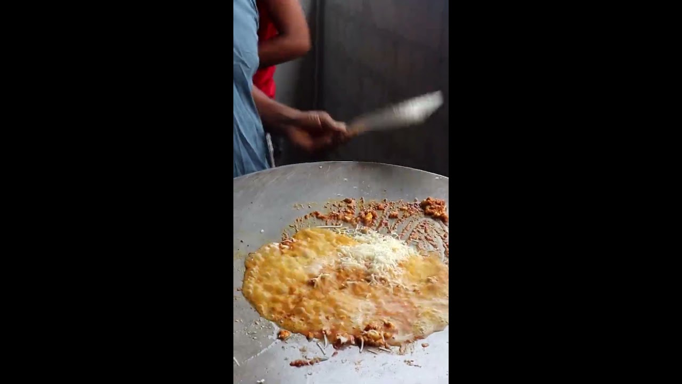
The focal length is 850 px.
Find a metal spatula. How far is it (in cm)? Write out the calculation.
Pixel: (398, 114)
Opposite edges: (348, 130), (442, 100)
Apparent span = sqrt((442 - 348)**2 + (130 - 100)**2) = 99 px
Physical span ~ 22.2 cm
Depth = focal length * physical span / apparent span = 850 * 22.2 / 99 = 190.6 cm
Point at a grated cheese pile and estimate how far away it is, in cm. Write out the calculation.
Pixel: (375, 255)
Opposite edges: (338, 250), (417, 255)
Apparent span = sqrt((417 - 338)**2 + (255 - 250)**2) = 79 px
Physical span ~ 17.3 cm
Depth = focal length * physical span / apparent span = 850 * 17.3 / 79 = 186.1 cm
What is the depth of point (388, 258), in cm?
181.7
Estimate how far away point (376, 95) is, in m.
1.887
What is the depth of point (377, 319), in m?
1.663
